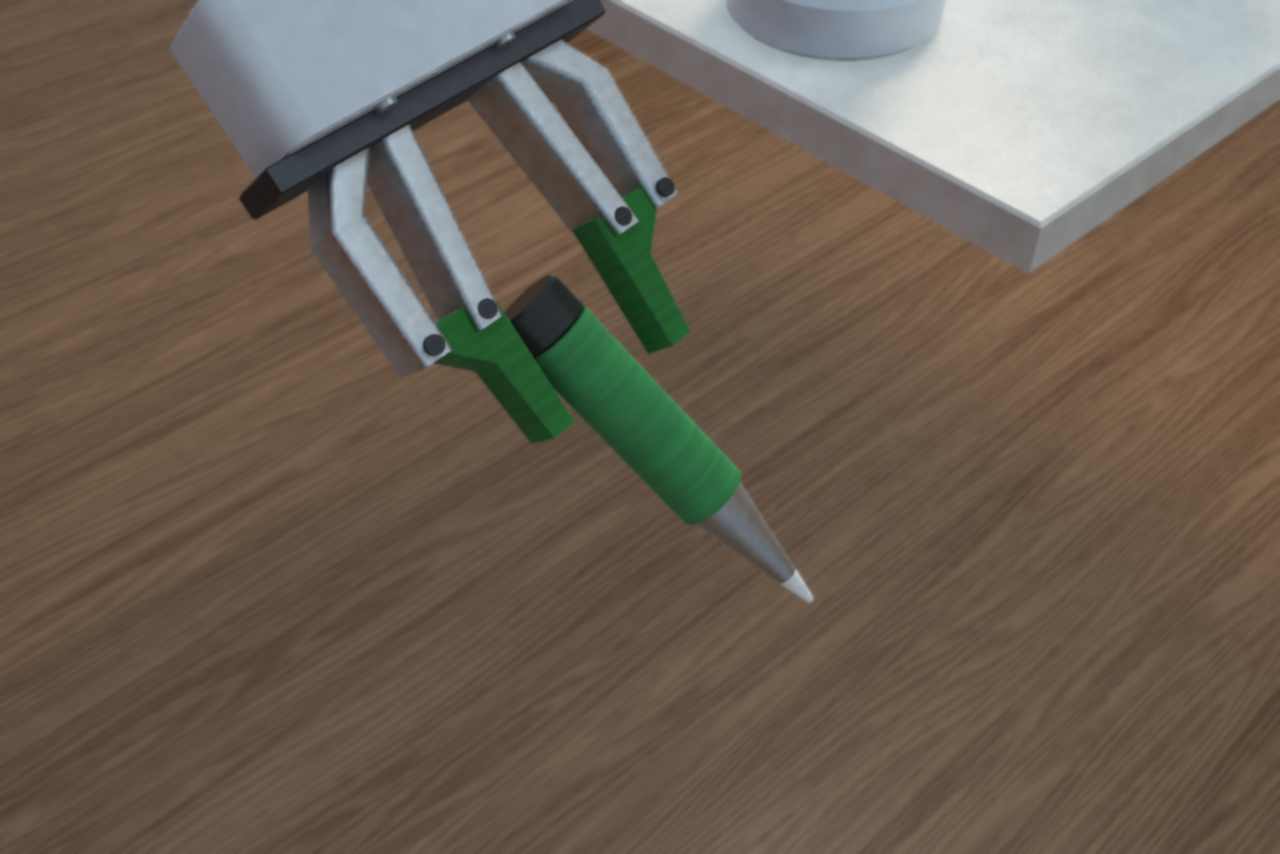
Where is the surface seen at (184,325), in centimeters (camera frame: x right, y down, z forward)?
(-61.2, -13.6, 174.6)

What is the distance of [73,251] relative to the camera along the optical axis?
1861 millimetres

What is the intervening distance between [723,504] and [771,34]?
18.28 inches

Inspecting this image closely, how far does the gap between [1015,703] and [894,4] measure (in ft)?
2.811

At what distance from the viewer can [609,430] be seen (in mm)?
297

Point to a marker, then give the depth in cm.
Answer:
(645,425), 29.6 cm

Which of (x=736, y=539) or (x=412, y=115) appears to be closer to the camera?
(x=412, y=115)

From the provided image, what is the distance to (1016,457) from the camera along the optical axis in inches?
62.10

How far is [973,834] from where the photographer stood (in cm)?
122.5

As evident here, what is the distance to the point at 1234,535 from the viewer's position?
1490 mm

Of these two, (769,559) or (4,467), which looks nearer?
(769,559)

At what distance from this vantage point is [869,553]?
1.469 m

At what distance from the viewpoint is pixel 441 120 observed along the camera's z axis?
211.5 centimetres

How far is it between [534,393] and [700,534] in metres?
1.213

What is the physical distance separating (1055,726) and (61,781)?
0.982m

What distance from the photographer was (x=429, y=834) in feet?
4.010

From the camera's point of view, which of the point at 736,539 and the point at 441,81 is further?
the point at 736,539

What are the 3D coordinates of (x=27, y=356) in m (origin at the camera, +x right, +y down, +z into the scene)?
(-0.802, -0.092, 1.700)
